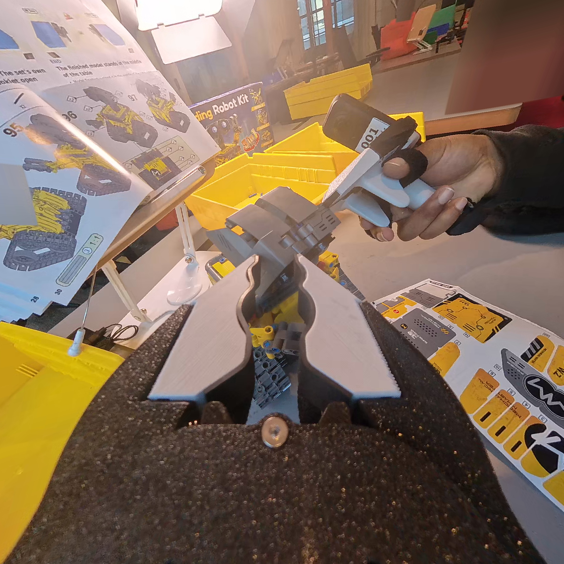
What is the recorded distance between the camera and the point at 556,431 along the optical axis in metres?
0.173

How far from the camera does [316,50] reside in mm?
3828

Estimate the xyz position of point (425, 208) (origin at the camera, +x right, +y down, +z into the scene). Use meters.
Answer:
(0.139, -0.071, 0.229)

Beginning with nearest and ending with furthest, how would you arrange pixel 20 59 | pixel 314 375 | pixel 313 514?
pixel 313 514 → pixel 314 375 → pixel 20 59

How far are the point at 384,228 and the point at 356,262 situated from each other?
14.6cm

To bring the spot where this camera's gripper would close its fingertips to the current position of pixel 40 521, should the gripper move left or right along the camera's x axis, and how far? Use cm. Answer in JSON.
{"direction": "left", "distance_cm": 4.3}

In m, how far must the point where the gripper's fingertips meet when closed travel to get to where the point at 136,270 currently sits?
0.478

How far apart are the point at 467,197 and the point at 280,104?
966mm

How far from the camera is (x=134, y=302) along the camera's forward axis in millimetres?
327

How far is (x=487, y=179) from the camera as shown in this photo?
0.231 meters

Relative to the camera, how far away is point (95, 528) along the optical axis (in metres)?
0.039

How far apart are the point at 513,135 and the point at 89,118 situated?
436mm

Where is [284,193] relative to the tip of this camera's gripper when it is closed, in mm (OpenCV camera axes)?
(2, -54, 31)

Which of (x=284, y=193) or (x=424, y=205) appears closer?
(x=284, y=193)

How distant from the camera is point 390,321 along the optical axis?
0.243 meters

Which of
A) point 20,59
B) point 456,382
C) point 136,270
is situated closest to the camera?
point 456,382

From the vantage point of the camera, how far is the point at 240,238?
161mm

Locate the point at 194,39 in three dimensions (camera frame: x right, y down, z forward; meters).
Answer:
(-0.204, -0.569, 0.554)

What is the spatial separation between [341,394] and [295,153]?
1.773ft

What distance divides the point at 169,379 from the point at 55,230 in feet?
0.655

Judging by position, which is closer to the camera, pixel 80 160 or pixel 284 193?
pixel 284 193

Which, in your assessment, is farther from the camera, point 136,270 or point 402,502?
point 136,270

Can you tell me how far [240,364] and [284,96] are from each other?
114.8 centimetres

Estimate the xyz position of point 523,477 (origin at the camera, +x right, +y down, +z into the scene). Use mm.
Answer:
(167, 136, 164)

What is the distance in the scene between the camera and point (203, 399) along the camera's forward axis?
63mm

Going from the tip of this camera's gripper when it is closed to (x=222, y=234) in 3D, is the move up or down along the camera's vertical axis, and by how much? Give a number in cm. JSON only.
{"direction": "up", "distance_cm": 1.8}

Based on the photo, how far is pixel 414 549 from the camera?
0.038 meters
